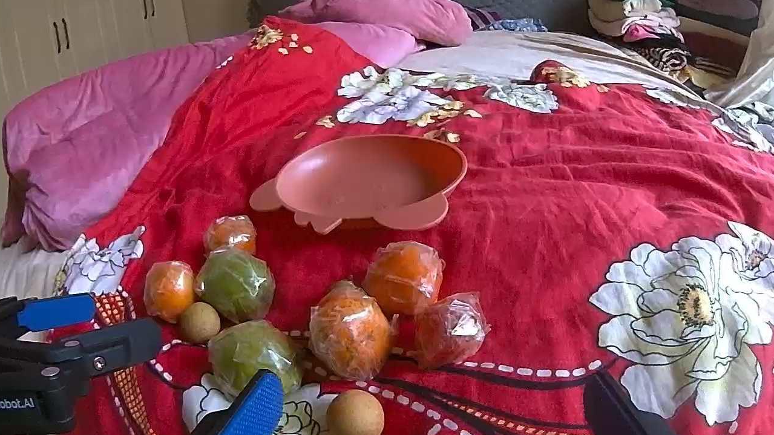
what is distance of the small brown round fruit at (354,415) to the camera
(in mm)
145 millimeters
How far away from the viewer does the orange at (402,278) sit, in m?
0.187 meters
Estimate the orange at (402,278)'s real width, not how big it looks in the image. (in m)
0.039 meters
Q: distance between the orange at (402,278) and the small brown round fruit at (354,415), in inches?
2.9 inches
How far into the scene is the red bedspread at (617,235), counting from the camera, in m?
0.215 meters
